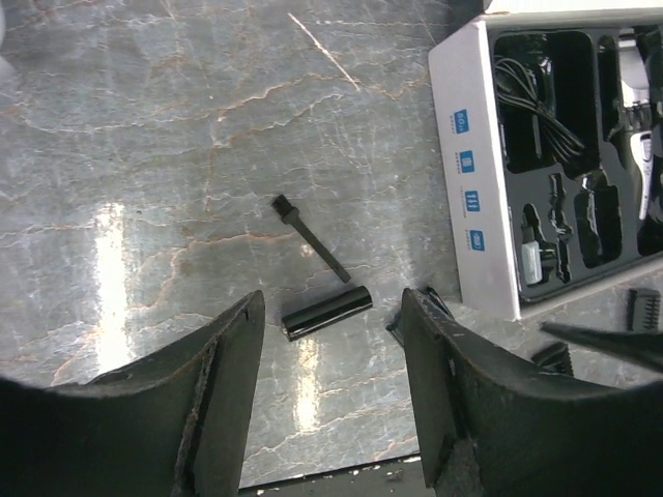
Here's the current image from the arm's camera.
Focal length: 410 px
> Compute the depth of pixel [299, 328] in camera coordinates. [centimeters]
27.9 cm
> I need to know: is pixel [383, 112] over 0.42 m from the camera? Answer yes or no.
no
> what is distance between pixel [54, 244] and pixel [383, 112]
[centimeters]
23.5 cm
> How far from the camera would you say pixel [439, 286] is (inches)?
13.2 in
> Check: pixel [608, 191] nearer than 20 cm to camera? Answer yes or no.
no
